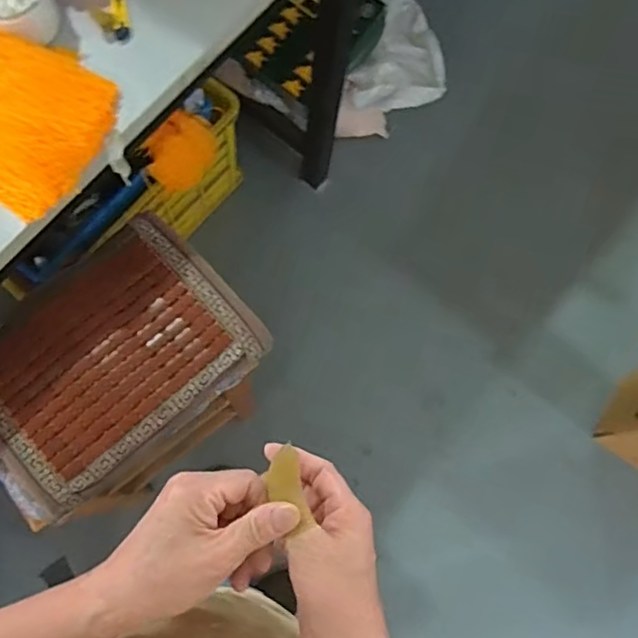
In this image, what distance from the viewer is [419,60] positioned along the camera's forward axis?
1397mm

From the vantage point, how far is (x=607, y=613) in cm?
137.1

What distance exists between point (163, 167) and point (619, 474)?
1.20 m

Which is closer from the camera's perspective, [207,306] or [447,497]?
[207,306]

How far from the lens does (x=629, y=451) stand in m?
1.24

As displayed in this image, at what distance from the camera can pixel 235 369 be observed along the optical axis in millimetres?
744

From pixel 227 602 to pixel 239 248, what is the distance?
1.19 meters

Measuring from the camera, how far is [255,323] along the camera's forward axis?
2.465 ft

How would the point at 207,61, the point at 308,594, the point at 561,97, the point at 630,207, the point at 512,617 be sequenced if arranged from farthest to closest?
1. the point at 561,97
2. the point at 630,207
3. the point at 512,617
4. the point at 207,61
5. the point at 308,594

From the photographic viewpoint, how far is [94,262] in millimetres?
766

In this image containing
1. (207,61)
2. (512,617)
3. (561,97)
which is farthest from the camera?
(561,97)

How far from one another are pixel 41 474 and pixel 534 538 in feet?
3.72

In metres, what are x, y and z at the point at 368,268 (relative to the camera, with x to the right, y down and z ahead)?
(0.108, -0.114, 1.394)

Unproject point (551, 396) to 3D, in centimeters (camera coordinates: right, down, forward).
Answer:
(52.9, 18.1, 141.6)

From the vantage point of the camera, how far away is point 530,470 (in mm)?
1413

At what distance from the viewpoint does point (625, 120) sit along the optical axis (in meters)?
1.68

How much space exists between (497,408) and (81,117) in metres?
1.11

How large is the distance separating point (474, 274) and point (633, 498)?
622 mm

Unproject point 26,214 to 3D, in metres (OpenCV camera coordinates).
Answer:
(-0.315, -0.111, 0.622)

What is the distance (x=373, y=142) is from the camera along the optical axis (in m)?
1.52

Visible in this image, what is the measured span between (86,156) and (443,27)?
170.2 cm

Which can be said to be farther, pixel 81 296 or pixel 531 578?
pixel 531 578

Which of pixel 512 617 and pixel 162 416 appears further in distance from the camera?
pixel 512 617
